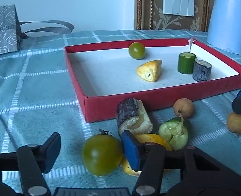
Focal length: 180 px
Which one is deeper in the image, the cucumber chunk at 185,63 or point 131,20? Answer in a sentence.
Checking point 131,20 against the cucumber chunk at 185,63, the farther from the camera turns out to be point 131,20.
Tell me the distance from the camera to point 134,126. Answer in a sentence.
The estimated depth of point 134,126 from the camera is 17.4 centimetres.
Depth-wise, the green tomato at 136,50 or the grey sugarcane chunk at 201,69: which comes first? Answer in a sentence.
In the comparison between the green tomato at 136,50 and the grey sugarcane chunk at 201,69, the closer to the camera is the grey sugarcane chunk.
